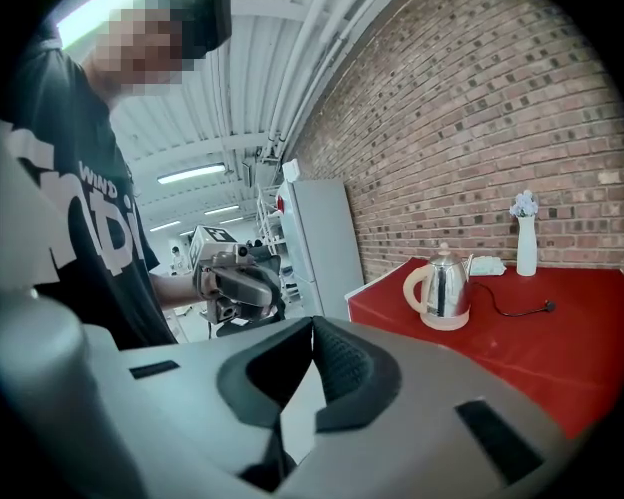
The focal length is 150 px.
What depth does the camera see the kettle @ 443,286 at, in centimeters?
~33.0cm
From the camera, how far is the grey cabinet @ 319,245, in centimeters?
~124.0cm
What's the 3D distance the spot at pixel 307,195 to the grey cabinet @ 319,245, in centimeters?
~42.3cm
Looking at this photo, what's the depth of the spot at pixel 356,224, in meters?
~1.419m
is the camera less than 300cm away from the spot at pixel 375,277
yes
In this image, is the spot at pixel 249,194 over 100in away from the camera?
yes
